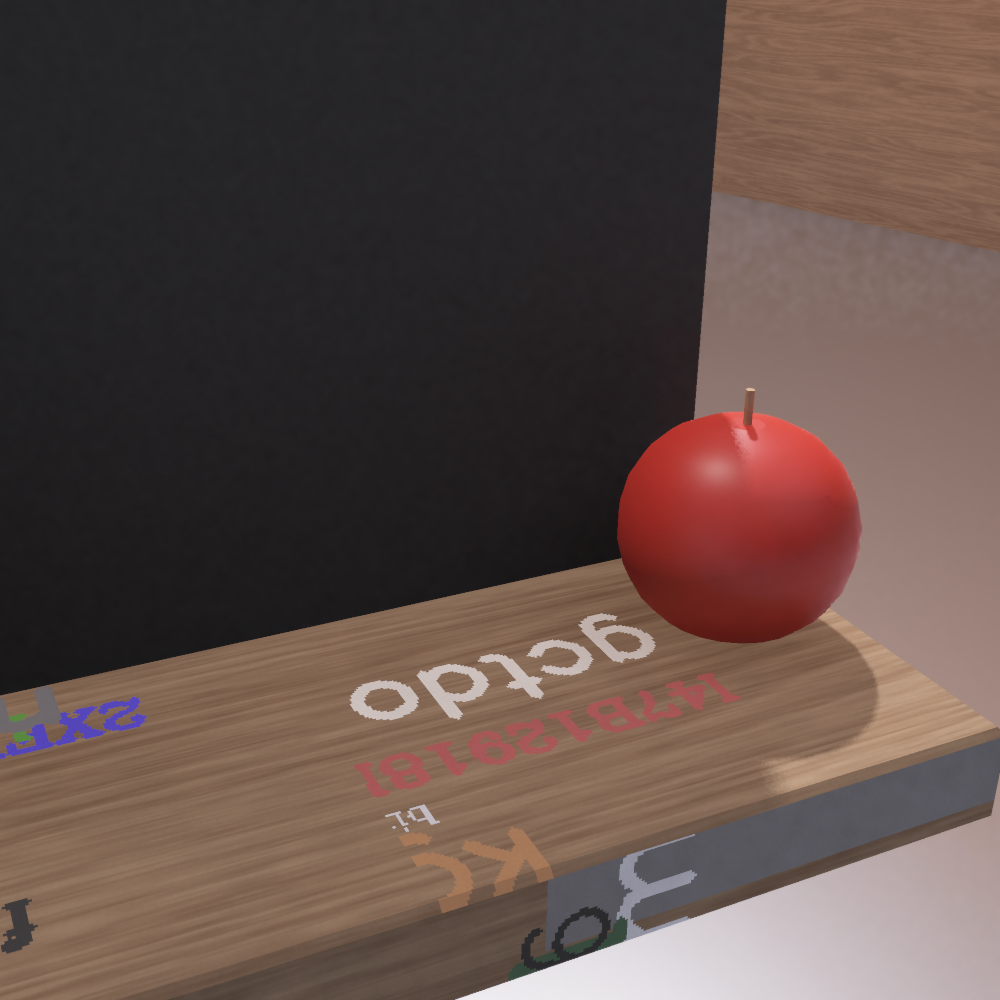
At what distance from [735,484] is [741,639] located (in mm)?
47

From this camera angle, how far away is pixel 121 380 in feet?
1.13

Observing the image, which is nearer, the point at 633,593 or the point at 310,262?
the point at 310,262

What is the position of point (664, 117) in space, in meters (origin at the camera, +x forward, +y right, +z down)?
(0.386, 0.047, -0.110)

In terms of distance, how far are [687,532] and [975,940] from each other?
3.054ft

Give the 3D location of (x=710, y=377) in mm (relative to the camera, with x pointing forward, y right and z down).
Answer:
(2449, 383, -223)

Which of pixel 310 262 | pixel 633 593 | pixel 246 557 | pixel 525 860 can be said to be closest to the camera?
pixel 525 860

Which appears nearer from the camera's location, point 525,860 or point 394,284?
point 525,860

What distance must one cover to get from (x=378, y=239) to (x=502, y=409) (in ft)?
0.22

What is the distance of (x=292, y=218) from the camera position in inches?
13.72

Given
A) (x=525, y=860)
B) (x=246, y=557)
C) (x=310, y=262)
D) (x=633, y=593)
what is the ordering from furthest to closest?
(x=633, y=593), (x=246, y=557), (x=310, y=262), (x=525, y=860)

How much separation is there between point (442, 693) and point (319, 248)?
0.406ft

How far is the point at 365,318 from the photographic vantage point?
368 mm

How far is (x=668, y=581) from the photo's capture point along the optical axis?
1.210ft

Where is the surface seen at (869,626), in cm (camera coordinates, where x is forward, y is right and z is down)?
(162.7, 44.6, 15.3)

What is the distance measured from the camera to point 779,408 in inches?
90.82

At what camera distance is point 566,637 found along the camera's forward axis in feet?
1.29

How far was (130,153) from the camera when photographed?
0.32 metres

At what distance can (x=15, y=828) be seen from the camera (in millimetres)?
312

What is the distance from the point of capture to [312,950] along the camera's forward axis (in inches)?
11.01

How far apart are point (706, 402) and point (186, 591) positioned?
79.24 inches

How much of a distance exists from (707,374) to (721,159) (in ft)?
5.42

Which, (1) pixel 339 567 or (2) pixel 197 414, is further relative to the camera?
(1) pixel 339 567
